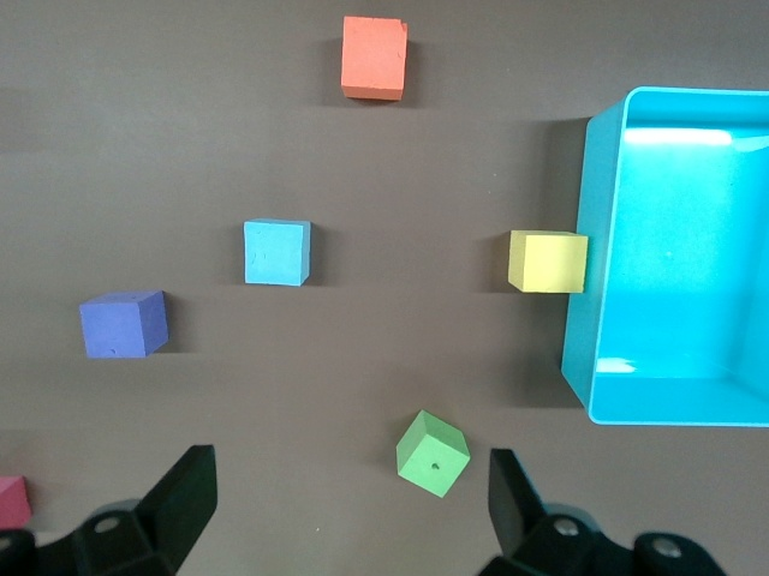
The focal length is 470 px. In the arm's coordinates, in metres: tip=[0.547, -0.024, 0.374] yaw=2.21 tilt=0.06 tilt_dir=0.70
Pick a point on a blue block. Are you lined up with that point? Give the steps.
Blue block: pixel (124, 323)
Where the gripper would land: (373, 281)
Error right in the image ≈ -0.263 m
Error up in the image ≈ -0.032 m
Image right, in the arm's axes = (cos(yaw), sin(yaw)) = (cos(2.21), sin(2.21)) = (-0.597, 0.803)
Image up, in the arm's axes = (-sin(yaw), cos(yaw)) = (-0.803, -0.597)
Move = error right × image right + error up × image up = -0.263 × (-0.597, 0.803) + (-0.032) × (-0.803, -0.597) = (0.183, -0.192) m
Goal = tip + move = (0.547, -0.024) + (0.183, -0.192) = (0.730, -0.216) m
Distance to move = √(0.183² + (-0.192)²) = 0.265 m
Lined up (within 0.02 m)? 0.265 ≥ 0.02, so no
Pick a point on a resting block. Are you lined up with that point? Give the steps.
Resting block: pixel (434, 455)
Where the gripper would land: (373, 281)
Error right in the image ≈ 0.066 m
Error up in the image ≈ -0.190 m
Image right, in the arm's axes = (cos(yaw), sin(yaw)) = (cos(2.21), sin(2.21)) = (-0.597, 0.803)
Image up, in the arm's axes = (-sin(yaw), cos(yaw)) = (-0.803, -0.597)
Move = error right × image right + error up × image up = 0.066 × (-0.597, 0.803) + (-0.190) × (-0.803, -0.597) = (0.113, 0.166) m
Goal = tip + move = (0.547, -0.024) + (0.113, 0.166) = (0.660, 0.142) m
Distance to move = √(0.113² + 0.166²) = 0.201 m
Lined up (within 0.02 m)? 0.201 ≥ 0.02, so no
